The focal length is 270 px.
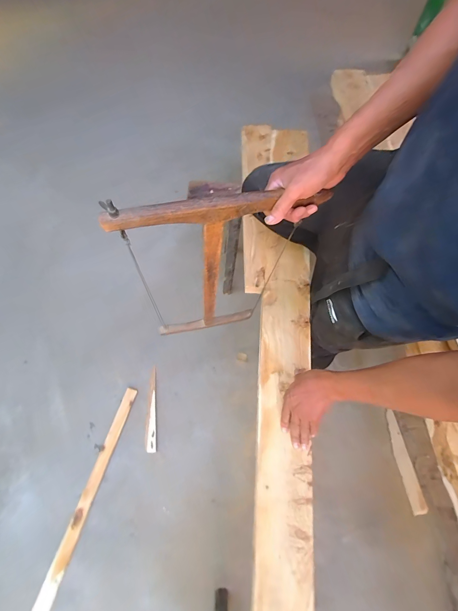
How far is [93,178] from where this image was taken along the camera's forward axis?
1.97 metres

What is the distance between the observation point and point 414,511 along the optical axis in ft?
3.50

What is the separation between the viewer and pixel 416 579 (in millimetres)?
964

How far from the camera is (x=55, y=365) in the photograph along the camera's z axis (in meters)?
1.25

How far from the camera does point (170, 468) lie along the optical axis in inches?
43.98

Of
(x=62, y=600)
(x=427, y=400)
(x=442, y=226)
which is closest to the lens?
(x=442, y=226)

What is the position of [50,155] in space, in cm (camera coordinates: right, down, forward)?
(-126.9, -106.3, 187.9)

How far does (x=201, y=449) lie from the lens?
3.731 feet

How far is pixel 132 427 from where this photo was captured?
3.809 ft

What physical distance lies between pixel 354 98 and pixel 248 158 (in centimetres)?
46.0

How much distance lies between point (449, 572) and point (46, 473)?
1524 millimetres

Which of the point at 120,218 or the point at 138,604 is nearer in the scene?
the point at 120,218

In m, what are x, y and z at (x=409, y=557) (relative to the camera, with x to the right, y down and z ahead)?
(0.638, 0.891, 0.999)

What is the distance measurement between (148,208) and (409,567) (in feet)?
4.65

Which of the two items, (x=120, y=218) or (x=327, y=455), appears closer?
(x=120, y=218)

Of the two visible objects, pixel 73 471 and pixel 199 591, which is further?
pixel 73 471

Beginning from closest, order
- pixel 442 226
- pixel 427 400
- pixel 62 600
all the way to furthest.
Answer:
pixel 442 226 < pixel 427 400 < pixel 62 600

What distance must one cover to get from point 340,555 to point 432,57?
1433 millimetres

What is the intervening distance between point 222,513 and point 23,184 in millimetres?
2182

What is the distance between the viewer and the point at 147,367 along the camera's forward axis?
4.174 ft

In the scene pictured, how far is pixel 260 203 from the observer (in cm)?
41.4

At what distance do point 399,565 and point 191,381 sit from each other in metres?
0.98

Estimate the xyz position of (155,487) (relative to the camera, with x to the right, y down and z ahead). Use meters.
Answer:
(-0.296, 0.727, 1.095)
